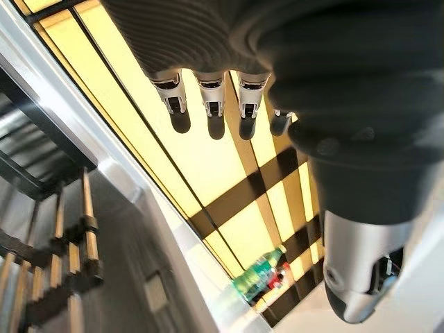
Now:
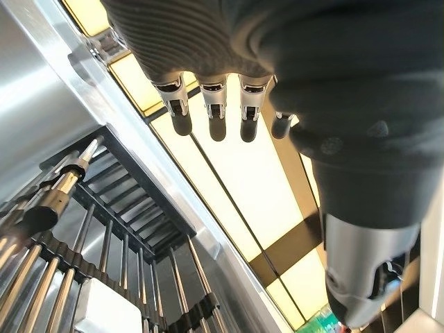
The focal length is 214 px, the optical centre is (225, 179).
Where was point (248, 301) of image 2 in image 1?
[160, 237]
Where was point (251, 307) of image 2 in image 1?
[162, 242]
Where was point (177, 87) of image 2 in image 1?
on the gripper
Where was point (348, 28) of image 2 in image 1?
on the gripper
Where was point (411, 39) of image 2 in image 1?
on the gripper
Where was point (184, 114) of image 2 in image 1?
on the gripper
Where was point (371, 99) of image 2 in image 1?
on the gripper
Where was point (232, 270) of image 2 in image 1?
[149, 210]
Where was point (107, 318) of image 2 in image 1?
out of view
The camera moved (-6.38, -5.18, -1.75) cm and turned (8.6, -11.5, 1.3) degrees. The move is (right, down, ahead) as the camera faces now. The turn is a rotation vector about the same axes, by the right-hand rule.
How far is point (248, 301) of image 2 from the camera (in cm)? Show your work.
Match in image 1: (160, 237)
Lens distortion: small
With the camera's turn undone = (160, 237) rotated by (-8.6, 11.5, -1.3) degrees = (204, 271)
Disparity in x = 204 − 248 = -44 px
Pixels from centre = 204 − 225 = -21 px
Depth = (focal length × move right − pixels from centre × move ahead) / disparity = (214 × (-6.38) − (-21) × (-1.75)) / (-44) = (-1365.32 − 36.75) / (-44) = -1402.07 / (-44) = 31.9 cm
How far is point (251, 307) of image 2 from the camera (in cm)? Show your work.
Match in image 1: (162, 242)
Lens distortion: small
With the camera's turn undone = (162, 242) rotated by (-8.6, 11.5, -1.3) degrees = (206, 277)
Disparity in x = 206 − 251 = -45 px
Pixels from centre = 206 − 225 = -19 px
Depth = (focal length × move right − pixels from centre × move ahead) / disparity = (214 × (-6.38) − (-19) × (-1.75)) / (-45) = (-1365.32 − 33.25) / (-45) = -1398.57 / (-45) = 31.1 cm
